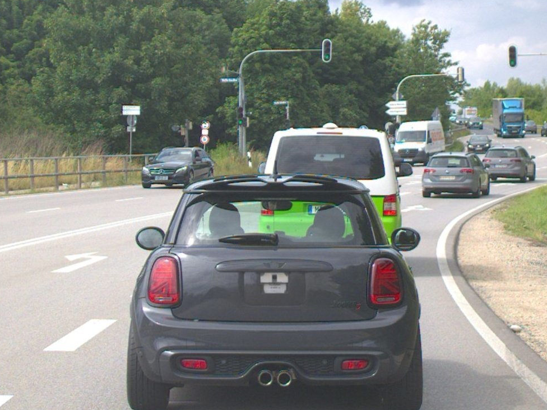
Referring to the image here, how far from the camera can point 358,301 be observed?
10672 mm

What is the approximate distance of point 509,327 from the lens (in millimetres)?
17642

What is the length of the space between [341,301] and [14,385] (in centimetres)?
337

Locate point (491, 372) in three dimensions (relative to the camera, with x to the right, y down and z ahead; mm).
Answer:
(1579, 1204, 13993)

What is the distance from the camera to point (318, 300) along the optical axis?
35.2ft

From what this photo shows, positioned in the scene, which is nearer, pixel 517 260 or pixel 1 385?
pixel 1 385

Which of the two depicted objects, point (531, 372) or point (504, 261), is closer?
point (531, 372)

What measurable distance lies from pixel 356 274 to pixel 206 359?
3.09 ft

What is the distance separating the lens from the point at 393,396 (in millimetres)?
10623

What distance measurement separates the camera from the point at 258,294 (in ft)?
34.9

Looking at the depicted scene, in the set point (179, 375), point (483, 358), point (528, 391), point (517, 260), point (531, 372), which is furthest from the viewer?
point (517, 260)

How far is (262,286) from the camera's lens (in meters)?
10.5

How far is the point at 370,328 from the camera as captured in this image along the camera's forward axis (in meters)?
10.6

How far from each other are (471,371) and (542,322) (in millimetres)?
5430

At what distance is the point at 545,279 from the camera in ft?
85.7

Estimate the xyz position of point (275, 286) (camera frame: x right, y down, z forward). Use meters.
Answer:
(0.01, 0.45, 10.56)

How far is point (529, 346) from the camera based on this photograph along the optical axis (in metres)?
15.9

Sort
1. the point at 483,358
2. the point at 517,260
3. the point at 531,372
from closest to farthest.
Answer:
the point at 531,372 < the point at 483,358 < the point at 517,260

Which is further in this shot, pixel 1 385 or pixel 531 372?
pixel 531 372

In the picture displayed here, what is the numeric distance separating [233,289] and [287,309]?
1.04ft

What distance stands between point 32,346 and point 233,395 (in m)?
5.26

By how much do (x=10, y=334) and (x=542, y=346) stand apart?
180 inches

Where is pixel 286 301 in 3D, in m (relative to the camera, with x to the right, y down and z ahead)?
(0.07, 0.53, 10.63)
